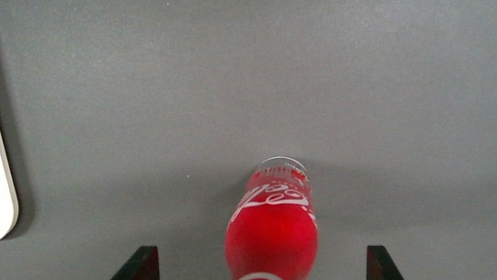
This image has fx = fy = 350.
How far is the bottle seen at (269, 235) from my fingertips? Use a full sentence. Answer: The gap between the jaw tips and the bottle seen at (269, 235) is about 1.5 cm.
